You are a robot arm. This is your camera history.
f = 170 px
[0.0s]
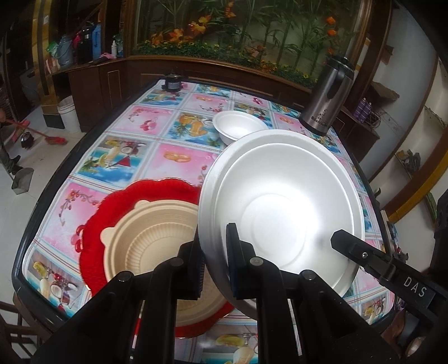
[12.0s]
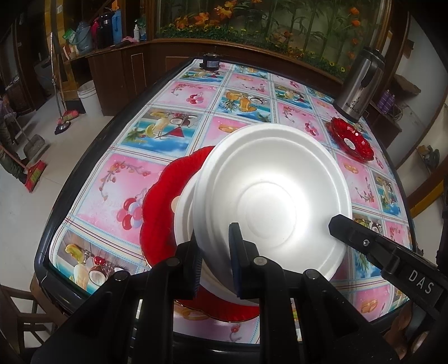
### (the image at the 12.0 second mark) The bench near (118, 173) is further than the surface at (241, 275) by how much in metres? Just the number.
0.166

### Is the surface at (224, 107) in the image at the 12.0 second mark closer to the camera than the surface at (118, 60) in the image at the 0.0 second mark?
yes

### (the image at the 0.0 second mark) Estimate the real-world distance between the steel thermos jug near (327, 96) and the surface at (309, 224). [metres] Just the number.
0.489

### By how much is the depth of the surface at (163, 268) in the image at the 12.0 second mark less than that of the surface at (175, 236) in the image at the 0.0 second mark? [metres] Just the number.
0.147

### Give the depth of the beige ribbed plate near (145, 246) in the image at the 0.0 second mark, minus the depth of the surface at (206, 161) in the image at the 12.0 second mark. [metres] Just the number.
0.093

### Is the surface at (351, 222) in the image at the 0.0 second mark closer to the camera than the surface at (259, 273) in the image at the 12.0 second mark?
no

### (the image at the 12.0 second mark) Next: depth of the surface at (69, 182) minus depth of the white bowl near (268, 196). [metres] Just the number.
0.066

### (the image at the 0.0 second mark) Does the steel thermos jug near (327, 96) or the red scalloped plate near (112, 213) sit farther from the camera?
steel thermos jug

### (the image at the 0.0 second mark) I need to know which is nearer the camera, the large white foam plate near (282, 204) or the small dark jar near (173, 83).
large white foam plate

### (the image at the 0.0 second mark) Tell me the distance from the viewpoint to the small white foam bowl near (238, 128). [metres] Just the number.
0.409

